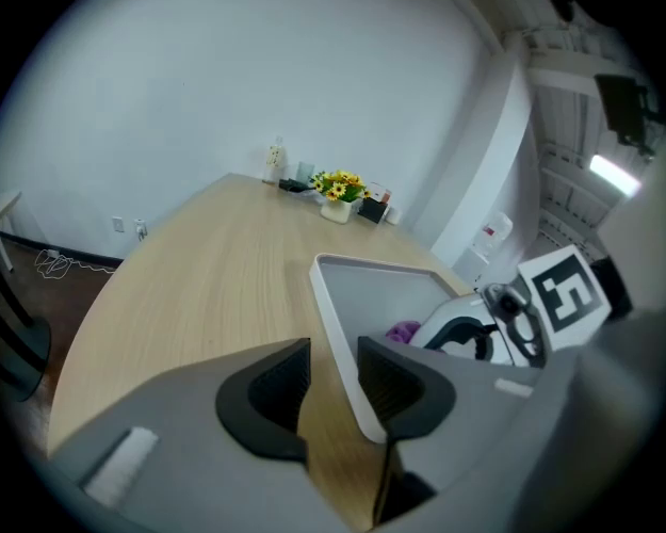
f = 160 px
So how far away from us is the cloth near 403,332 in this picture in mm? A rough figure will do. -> 164
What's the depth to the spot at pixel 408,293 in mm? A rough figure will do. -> 311
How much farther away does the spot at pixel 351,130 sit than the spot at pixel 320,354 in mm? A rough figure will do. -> 507
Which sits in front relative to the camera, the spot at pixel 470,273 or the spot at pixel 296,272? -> spot at pixel 296,272
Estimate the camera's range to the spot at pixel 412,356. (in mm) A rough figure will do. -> 66
